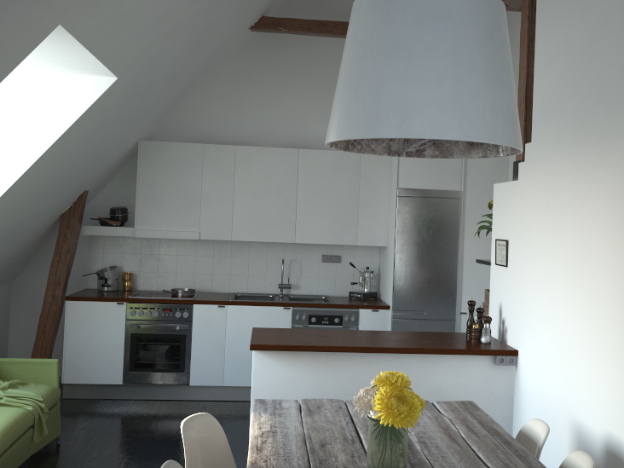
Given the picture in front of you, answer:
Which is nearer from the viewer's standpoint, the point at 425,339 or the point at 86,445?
the point at 425,339

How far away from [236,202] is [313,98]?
1393 millimetres

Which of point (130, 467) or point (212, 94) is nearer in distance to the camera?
point (130, 467)

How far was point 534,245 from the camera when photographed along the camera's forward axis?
14.7ft

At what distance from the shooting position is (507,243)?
502cm

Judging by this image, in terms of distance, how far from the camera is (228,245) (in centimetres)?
768

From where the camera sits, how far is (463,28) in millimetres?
2370

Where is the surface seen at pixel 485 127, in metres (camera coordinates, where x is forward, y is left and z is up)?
(2.35, -0.55, 0.34)

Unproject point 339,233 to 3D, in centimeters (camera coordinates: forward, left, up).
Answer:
(728, -27, 1)

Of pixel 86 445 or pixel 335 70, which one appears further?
pixel 335 70

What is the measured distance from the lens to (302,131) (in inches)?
303

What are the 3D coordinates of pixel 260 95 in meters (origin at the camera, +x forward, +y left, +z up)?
(7.67, 0.52, 1.40)

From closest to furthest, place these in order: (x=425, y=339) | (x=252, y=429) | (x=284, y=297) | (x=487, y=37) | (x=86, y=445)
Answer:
(x=487, y=37)
(x=252, y=429)
(x=425, y=339)
(x=86, y=445)
(x=284, y=297)

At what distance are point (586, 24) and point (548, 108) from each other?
2.03 feet

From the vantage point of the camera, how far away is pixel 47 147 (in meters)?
5.15

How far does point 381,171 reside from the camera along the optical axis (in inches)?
287

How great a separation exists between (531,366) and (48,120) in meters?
3.50

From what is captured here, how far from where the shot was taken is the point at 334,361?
4.72 m

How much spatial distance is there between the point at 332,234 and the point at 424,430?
13.3 ft

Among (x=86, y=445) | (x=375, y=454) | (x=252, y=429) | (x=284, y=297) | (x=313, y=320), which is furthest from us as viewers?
(x=284, y=297)

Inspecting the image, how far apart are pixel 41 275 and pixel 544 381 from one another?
5.19m

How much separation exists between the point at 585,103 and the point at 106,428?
433cm

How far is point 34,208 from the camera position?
6.07 m
